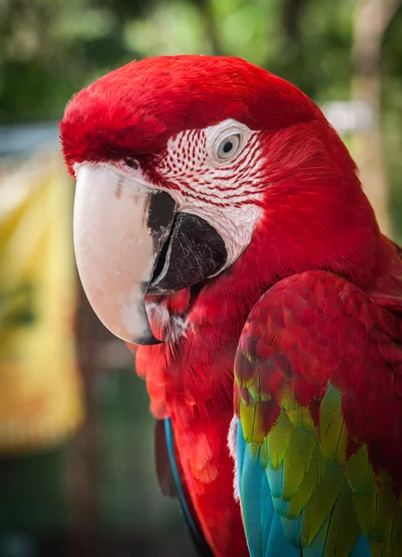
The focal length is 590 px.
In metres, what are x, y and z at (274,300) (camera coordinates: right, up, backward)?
(0.10, -0.03, -0.76)

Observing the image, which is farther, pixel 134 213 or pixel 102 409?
pixel 102 409

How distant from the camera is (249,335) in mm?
760

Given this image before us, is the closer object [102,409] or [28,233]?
[28,233]

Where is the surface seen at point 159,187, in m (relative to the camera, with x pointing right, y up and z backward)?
(-0.05, 0.12, -0.74)

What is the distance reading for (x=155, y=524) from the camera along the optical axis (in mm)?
3010

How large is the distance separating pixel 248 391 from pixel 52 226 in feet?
4.92

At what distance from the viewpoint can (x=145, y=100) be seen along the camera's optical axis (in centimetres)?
68

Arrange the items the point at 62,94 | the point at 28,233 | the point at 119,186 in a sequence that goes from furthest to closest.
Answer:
the point at 62,94 → the point at 28,233 → the point at 119,186

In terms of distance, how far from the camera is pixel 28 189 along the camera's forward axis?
203 centimetres

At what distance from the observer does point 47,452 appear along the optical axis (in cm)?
302

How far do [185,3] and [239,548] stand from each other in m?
2.81

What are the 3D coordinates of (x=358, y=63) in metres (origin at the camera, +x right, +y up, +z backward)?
(0.79, 1.07, -2.93)

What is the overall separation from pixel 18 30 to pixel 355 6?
6.88 ft

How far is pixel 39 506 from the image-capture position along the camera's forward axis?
298 cm

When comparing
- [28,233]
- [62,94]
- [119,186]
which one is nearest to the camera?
[119,186]

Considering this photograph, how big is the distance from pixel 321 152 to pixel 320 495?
1.51ft

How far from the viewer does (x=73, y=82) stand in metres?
2.60

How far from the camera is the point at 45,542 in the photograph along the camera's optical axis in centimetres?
295

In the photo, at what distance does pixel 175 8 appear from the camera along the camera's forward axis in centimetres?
313

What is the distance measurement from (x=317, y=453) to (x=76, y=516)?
2183 millimetres

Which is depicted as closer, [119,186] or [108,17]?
[119,186]

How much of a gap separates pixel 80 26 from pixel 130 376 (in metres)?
1.74
